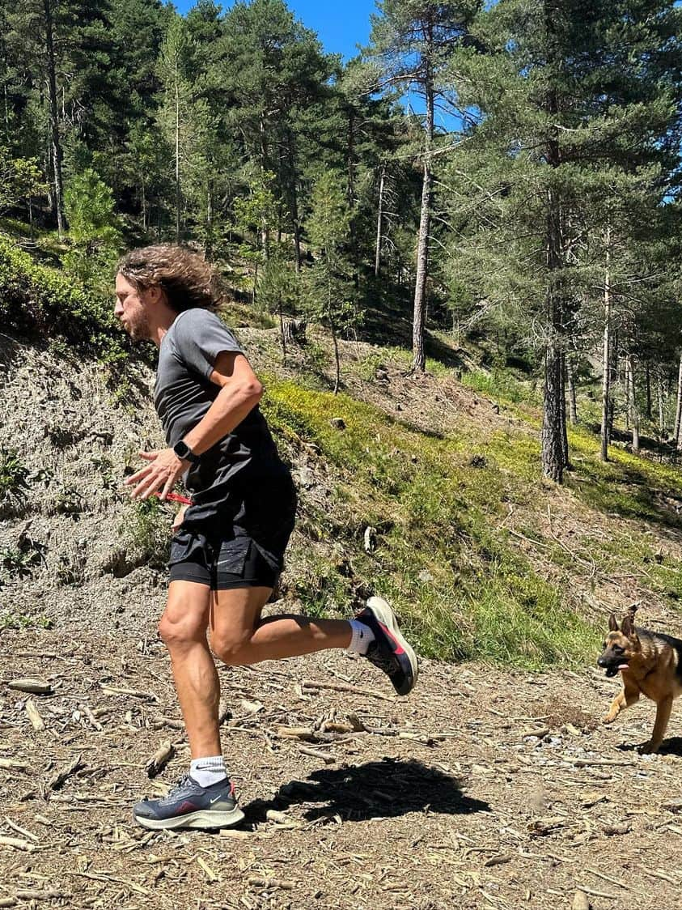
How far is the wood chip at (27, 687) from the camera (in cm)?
456.6
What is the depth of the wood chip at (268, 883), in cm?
280.7
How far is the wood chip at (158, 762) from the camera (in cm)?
385.0
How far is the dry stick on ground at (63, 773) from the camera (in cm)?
361.4
